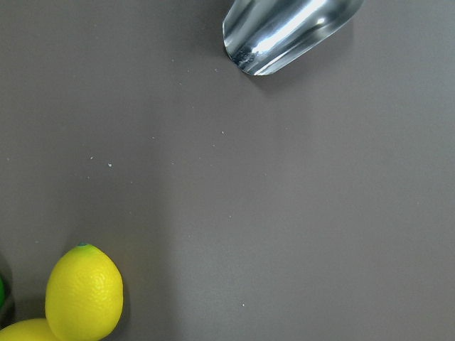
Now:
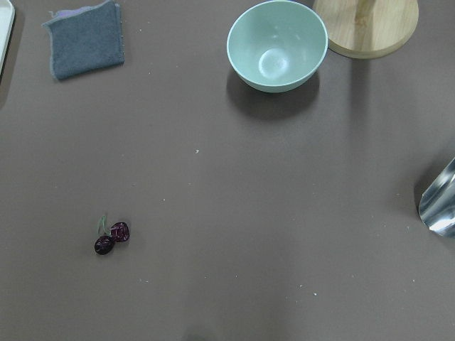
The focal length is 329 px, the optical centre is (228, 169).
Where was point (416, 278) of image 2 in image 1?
[226, 128]
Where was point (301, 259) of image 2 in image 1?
[91, 126]
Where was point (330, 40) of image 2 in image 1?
out of view
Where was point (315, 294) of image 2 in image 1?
[112, 164]
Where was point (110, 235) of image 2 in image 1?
out of view
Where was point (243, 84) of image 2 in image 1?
out of view
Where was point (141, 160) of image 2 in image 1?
out of view
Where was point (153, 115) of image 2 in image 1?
out of view
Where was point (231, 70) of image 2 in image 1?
out of view
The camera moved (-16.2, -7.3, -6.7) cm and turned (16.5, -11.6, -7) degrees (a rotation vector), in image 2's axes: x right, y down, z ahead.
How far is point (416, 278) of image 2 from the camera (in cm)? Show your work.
Match in image 1: (226, 128)
Lens distortion: small
Without the rotation = (226, 128) rotated by (-16.5, 11.6, 7) degrees = (293, 228)
Shift in x = 293 - 416 = -123 px
Pixels from centre = 293 - 228 = 65 px
Depth = (focal length · move right - pixels from centre · move ahead) / shift = (329 · (-16.2) - 65 · (-6.7)) / (-123) = (-5329.8 - (-435.5)) / (-123) = -4894.3 / (-123) = 39.8 cm
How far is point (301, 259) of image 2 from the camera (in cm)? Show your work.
Match in image 1: (91, 126)
Lens distortion: small
Without the rotation = (91, 126) rotated by (-16.5, 11.6, 7) degrees = (165, 210)
Shift in x = 165 - 301 = -136 px
Pixels from centre = 165 - 228 = -63 px
Depth = (focal length · move right - pixels from centre · move ahead) / shift = (329 · (-16.2) - (-63) · (-6.7)) / (-136) = (-5329.8 - 422.1) / (-136) = -5751.9 / (-136) = 42.3 cm
